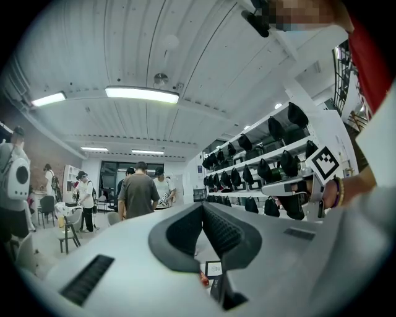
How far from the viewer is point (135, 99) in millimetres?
1508

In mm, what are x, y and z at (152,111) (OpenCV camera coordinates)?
(-1121, -1074, 1935)

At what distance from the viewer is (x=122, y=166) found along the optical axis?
4.037 meters

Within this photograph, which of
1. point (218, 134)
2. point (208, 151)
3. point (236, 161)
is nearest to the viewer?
point (236, 161)

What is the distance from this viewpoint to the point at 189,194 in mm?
4620

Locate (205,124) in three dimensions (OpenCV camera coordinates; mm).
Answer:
(163, -977, 2655)

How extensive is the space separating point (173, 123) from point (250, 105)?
197.7 centimetres

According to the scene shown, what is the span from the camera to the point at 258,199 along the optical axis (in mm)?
2979

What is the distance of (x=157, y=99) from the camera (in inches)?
50.23

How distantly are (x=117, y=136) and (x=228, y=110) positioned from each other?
3629mm

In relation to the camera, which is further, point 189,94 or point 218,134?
point 218,134

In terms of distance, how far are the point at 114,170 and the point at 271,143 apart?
19.967ft

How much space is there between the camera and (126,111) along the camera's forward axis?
1.725 meters

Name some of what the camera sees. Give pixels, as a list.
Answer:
- standing person (139, 195)

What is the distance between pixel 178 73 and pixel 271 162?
6.800ft

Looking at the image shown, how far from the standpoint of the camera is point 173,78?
1.279 m

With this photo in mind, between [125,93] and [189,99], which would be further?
[189,99]

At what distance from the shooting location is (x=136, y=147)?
136.83 inches
